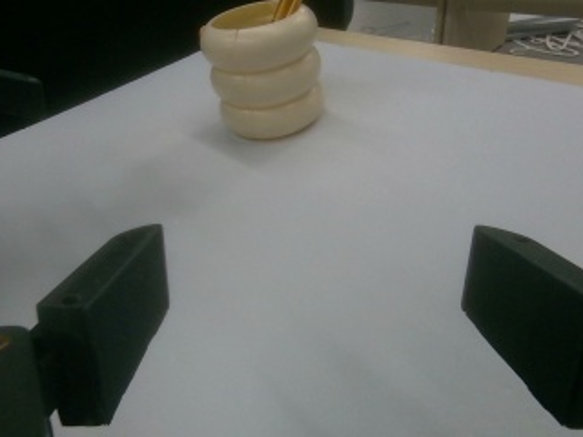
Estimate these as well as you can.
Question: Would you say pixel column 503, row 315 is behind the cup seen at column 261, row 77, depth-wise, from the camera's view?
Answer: no

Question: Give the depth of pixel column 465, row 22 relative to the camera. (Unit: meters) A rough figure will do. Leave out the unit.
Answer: 1.68

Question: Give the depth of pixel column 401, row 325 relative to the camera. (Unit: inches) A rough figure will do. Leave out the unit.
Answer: 8

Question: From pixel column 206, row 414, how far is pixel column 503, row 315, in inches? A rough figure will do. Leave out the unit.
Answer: 6

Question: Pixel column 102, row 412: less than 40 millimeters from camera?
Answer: no

